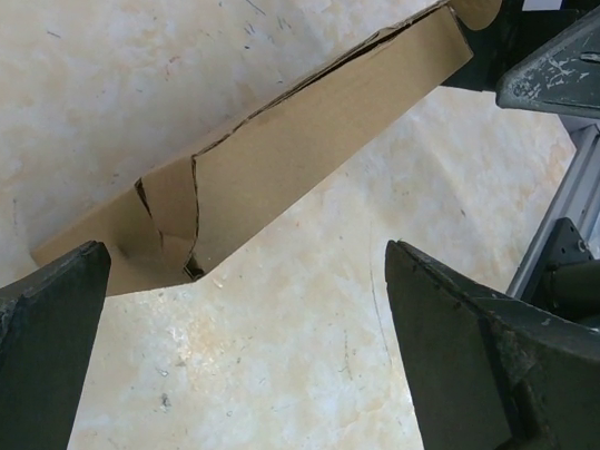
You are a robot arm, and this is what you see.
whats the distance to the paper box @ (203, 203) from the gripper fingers about 0.027 metres
